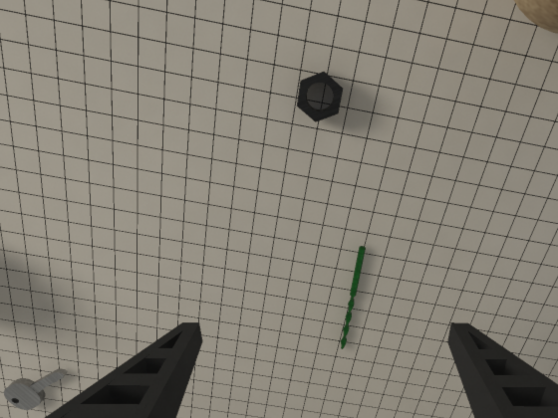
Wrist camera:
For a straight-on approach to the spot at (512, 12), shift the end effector seven centimetres right and nine centimetres up.
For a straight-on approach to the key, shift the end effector sixteen centimetres left and nine centimetres down.
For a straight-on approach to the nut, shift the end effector zero centimetres left and five centimetres up.
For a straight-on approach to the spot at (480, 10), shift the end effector six centimetres right and nine centimetres up.
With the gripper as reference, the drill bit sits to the right.
